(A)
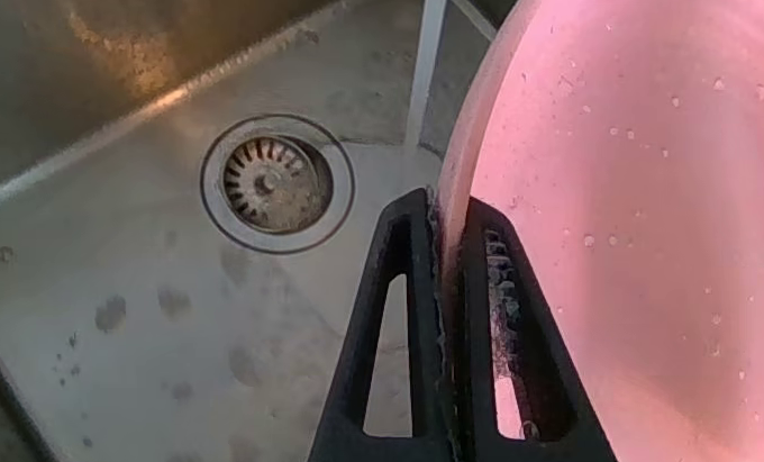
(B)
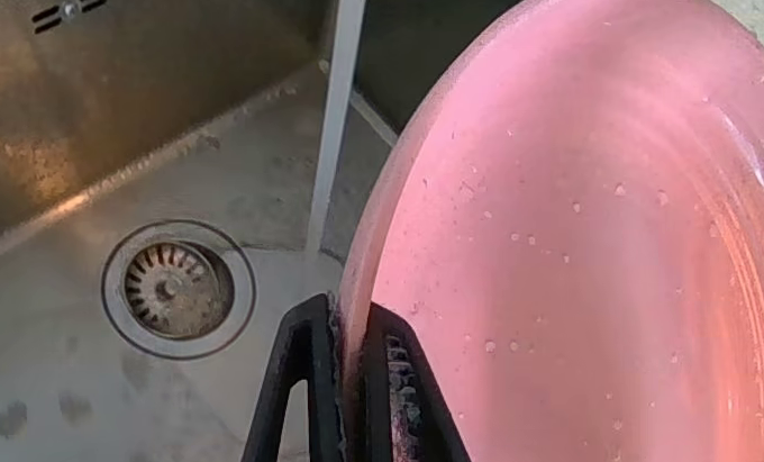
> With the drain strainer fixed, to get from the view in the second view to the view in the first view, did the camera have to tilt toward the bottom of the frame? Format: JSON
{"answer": "yes"}
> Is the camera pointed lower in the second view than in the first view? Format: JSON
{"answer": "no"}
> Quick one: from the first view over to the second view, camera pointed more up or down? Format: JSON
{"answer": "up"}
